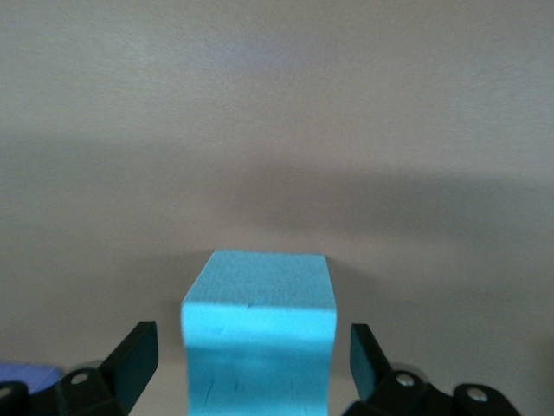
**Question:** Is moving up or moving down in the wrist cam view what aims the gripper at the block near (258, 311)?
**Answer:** up

